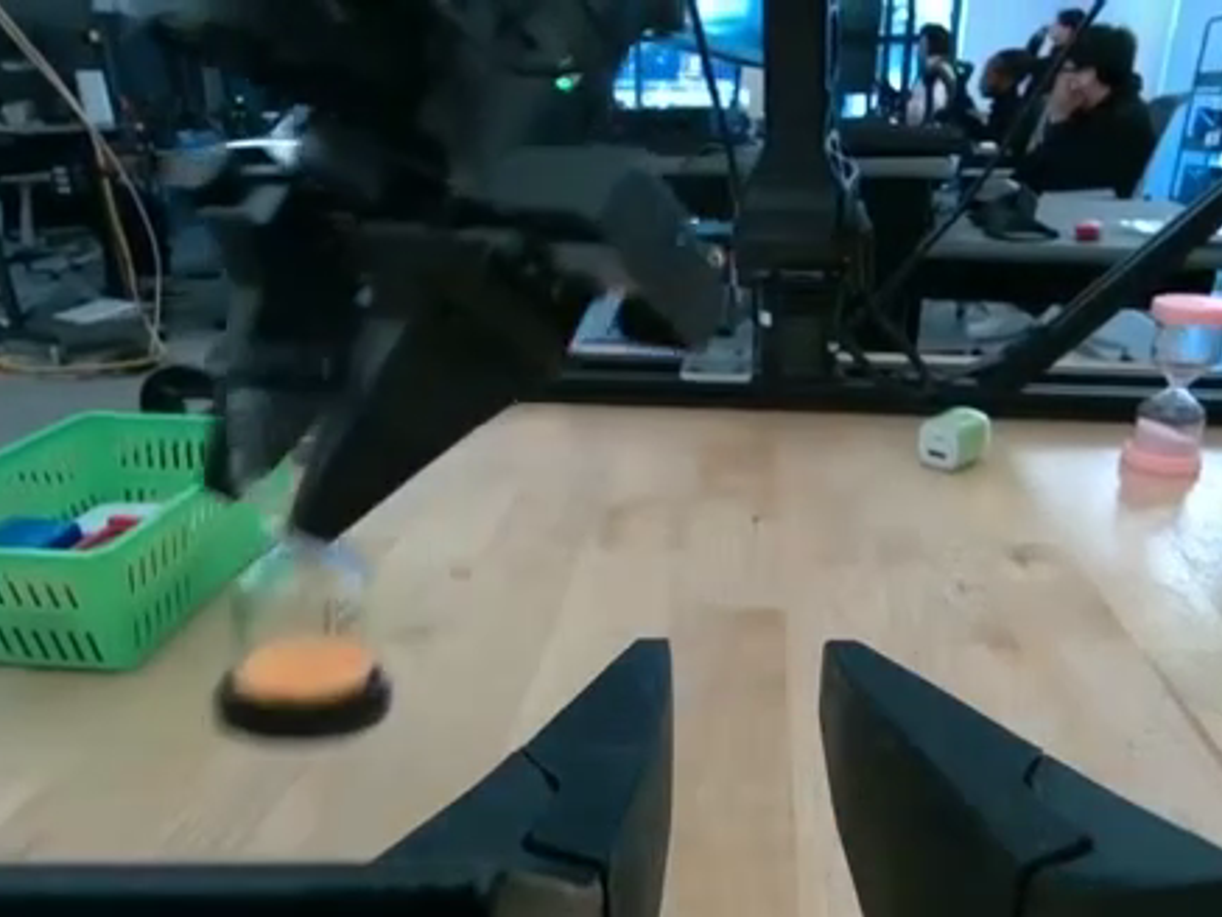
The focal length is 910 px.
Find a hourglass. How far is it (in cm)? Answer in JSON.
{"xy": [1195, 320], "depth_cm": 49.6}
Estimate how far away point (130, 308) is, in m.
3.619
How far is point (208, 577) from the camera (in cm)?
37.8
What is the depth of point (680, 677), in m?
0.337
